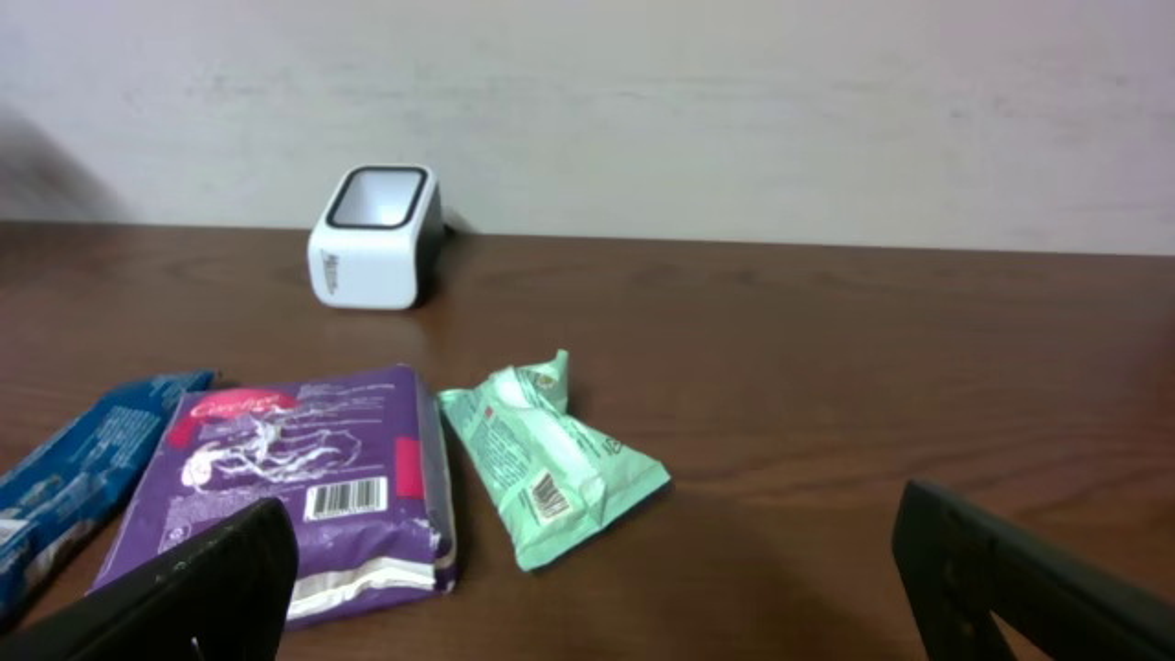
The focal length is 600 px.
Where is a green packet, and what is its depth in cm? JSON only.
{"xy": [564, 478], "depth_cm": 28.5}
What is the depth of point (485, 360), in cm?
42.5
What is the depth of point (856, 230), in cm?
58.2
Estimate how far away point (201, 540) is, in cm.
7.7
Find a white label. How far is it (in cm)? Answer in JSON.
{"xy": [357, 496], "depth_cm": 24.4}
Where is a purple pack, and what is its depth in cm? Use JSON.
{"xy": [327, 443], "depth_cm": 26.7}
